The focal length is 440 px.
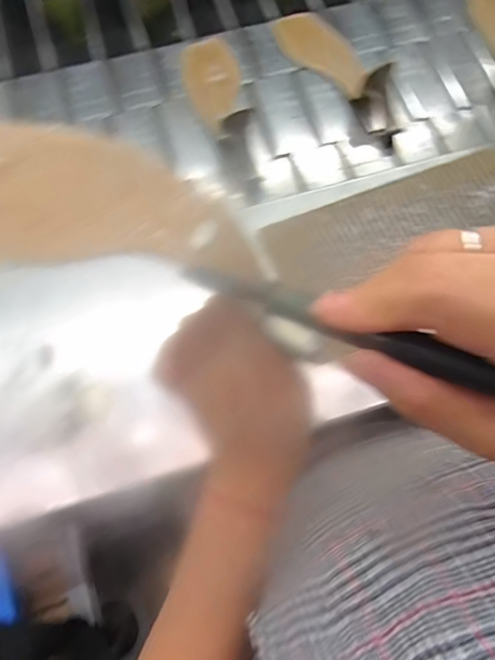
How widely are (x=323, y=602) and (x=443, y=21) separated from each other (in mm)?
761

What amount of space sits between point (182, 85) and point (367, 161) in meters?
0.268

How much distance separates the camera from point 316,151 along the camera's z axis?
1.890ft

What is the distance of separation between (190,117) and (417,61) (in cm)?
32.6

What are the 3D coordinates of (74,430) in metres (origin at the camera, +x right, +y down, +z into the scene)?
(-0.166, 0.096, 0.425)

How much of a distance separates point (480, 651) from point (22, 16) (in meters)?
0.838

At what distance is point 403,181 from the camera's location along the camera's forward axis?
48.8 cm

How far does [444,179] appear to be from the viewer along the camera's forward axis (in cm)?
49.0

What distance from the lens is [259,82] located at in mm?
595

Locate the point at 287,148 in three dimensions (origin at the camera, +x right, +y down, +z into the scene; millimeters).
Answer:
(52, -236, 576)

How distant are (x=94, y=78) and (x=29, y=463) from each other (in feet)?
1.659

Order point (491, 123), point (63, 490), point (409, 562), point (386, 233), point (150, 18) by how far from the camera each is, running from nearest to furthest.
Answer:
point (409, 562)
point (63, 490)
point (386, 233)
point (491, 123)
point (150, 18)

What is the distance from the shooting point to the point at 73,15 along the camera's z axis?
0.643m

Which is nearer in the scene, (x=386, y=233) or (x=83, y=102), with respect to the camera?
(x=386, y=233)

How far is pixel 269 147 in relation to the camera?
57.5cm

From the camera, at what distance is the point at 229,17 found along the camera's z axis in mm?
641

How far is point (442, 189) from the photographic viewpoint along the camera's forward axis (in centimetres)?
48.9

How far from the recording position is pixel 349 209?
483mm

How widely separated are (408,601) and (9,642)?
0.403 m

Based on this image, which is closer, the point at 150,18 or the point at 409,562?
the point at 409,562

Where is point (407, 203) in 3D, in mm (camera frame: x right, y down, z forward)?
(177, -140, 489)

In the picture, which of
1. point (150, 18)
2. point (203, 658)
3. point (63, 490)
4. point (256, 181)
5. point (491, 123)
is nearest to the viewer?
point (203, 658)

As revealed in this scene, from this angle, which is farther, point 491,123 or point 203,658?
point 491,123
